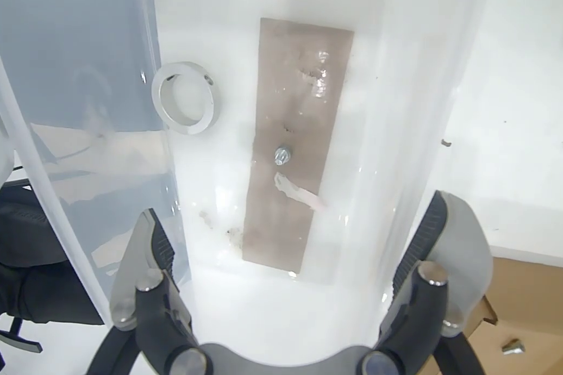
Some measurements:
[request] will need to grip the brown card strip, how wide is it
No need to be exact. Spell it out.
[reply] six centimetres
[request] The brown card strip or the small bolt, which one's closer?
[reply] the brown card strip
